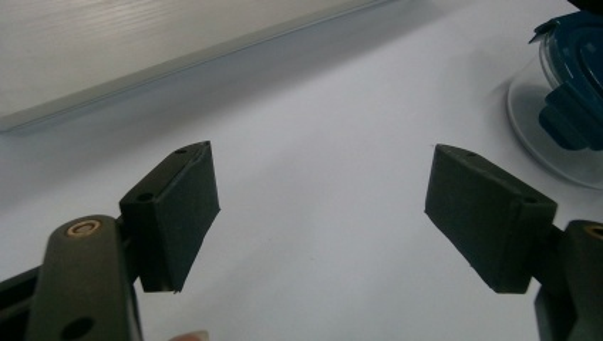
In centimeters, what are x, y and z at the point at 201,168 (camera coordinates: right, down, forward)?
(-3.2, -0.1, 9.7)

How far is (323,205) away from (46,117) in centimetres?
17.2

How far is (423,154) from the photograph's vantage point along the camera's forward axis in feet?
0.784

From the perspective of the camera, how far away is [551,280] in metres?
0.070

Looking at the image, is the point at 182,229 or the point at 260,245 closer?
the point at 182,229

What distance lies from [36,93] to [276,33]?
6.57 inches

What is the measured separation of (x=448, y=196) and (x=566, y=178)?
0.798 feet

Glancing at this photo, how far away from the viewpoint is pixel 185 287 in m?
0.158

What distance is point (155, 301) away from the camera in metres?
0.152

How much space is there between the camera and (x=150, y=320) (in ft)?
0.484

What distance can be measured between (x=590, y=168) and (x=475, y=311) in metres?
0.194

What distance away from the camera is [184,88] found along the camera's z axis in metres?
0.214

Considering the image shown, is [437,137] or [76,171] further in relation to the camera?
[437,137]

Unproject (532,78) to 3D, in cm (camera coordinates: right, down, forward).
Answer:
(23.9, -9.5, 31.7)

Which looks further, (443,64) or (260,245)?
(443,64)

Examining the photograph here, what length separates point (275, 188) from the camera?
0.642 feet

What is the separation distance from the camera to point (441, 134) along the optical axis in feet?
0.831

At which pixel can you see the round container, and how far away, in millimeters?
[569,107], 243 millimeters
